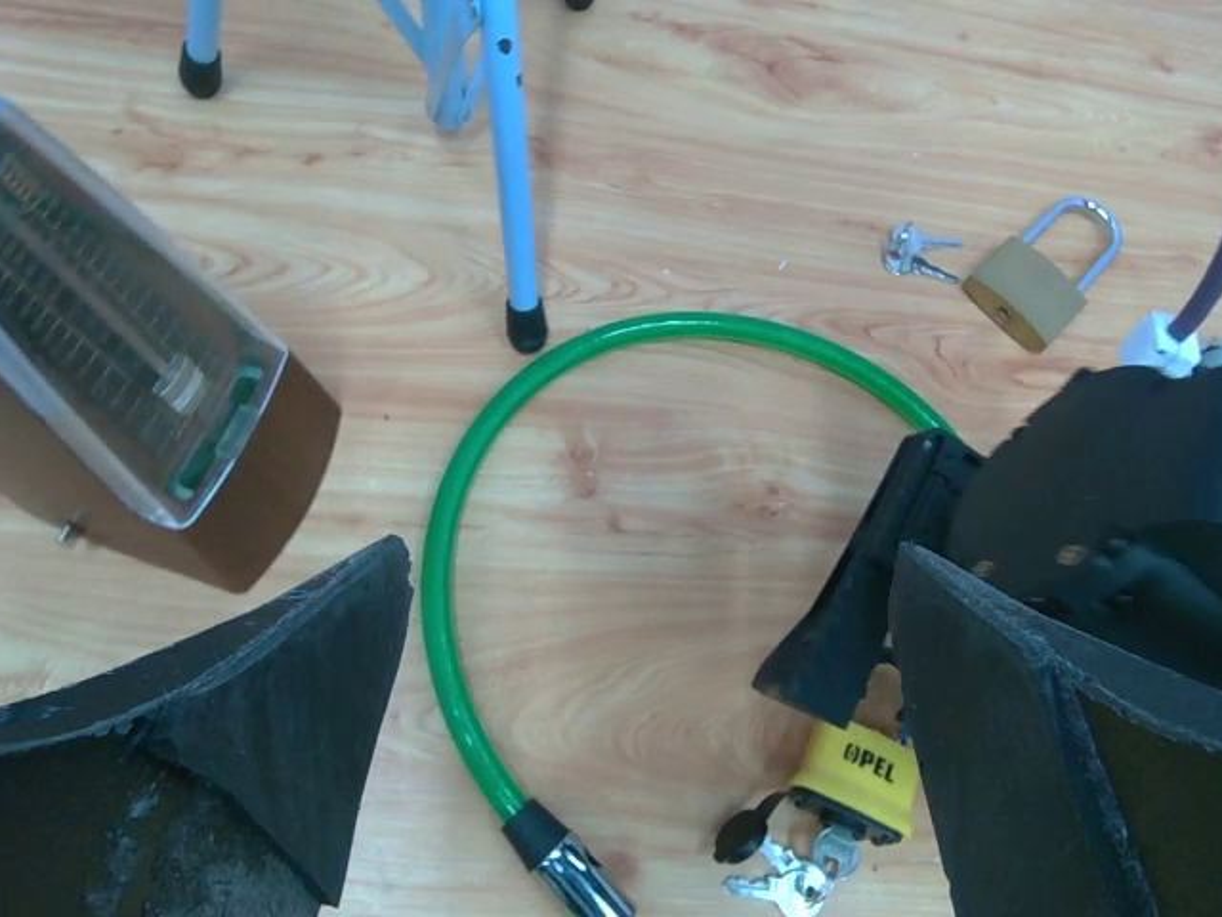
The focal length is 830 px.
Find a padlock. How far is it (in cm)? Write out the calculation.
Location: (1020, 287)
Endpoints: (1021, 236), (1086, 301)
Apparent span = √((1086 - 1021)² + (301 - 236)²) = 92 px
True span ≈ 5.1 cm
Depth = focal length × true span / apparent span = 830 × 5.1 / 92 = 46.0 cm
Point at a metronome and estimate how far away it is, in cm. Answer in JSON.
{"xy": [115, 396], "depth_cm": 24.0}
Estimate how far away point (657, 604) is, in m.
0.37
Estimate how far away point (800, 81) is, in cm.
49.4
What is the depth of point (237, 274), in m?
0.39
